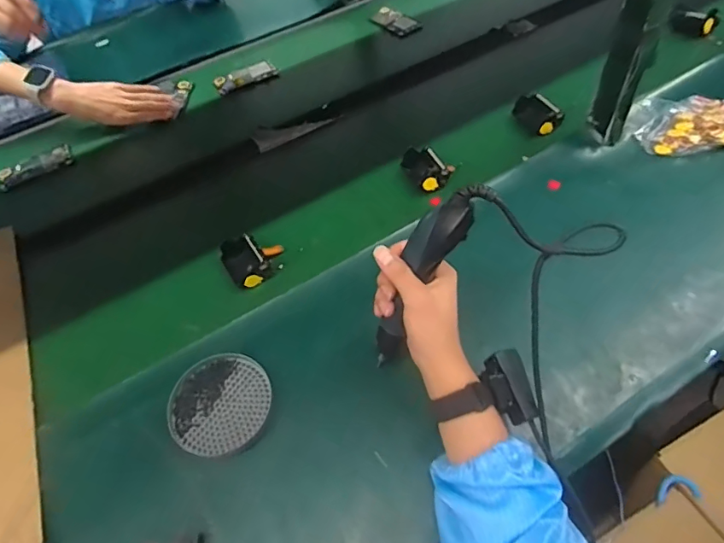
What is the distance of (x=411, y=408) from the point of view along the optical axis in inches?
20.78

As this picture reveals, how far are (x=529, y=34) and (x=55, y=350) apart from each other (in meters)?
1.025

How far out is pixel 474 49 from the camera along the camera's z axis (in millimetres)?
972

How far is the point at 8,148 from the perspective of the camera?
946 millimetres

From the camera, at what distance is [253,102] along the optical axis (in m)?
0.975

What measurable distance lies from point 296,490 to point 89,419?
25.6 cm

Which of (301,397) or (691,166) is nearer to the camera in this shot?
(301,397)

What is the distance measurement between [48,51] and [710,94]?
54.27 inches

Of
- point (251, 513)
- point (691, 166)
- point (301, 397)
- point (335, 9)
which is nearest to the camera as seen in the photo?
point (251, 513)

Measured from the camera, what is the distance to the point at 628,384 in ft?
1.733

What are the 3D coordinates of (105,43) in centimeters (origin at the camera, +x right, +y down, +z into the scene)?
(-62.1, -55.2, 117.0)

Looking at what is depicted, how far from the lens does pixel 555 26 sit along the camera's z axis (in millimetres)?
1014

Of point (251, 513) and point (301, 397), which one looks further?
point (301, 397)

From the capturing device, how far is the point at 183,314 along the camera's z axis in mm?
628

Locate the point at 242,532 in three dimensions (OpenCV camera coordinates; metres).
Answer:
(-0.122, 0.266, 0.493)

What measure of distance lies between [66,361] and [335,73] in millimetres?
898

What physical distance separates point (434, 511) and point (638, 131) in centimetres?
63.7

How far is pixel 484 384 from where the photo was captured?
0.465 metres

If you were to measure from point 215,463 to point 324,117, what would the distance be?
1.968 ft

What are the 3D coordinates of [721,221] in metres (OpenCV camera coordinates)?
(0.520, -0.072, 0.701)

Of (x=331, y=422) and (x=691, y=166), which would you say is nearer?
(x=331, y=422)

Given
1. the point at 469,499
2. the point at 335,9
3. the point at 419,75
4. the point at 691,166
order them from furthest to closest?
the point at 335,9 → the point at 419,75 → the point at 691,166 → the point at 469,499

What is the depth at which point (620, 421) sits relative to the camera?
50.0 centimetres
